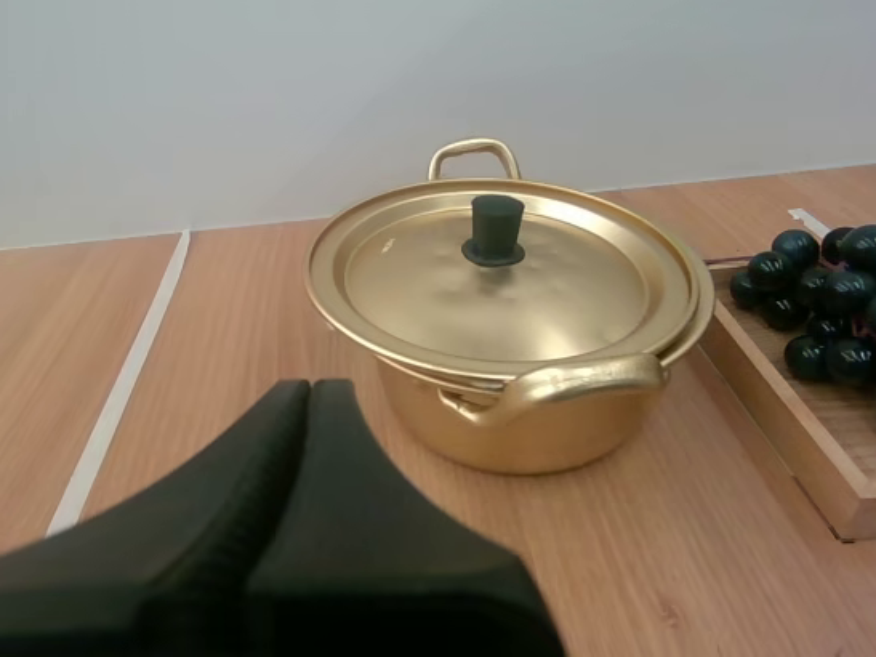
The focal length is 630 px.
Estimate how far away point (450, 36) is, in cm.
42.8
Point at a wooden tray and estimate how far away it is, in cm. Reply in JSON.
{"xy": [823, 428], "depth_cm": 25.1}
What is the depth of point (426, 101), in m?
0.452
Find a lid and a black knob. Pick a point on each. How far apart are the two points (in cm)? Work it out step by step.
Lid: at (476, 279), depth: about 26.7 cm
Black knob: at (497, 215), depth: about 26.5 cm
Gap in the image plane: about 2.9 cm
Depth gap = 26.7 - 26.5 = 0.2 cm
Straight-line distance = sqrt(gap in the image plane^2 + depth gap^2) = sqrt(2.9^2 + 0.2^2) = 2.9 cm
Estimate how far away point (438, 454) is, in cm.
28.6
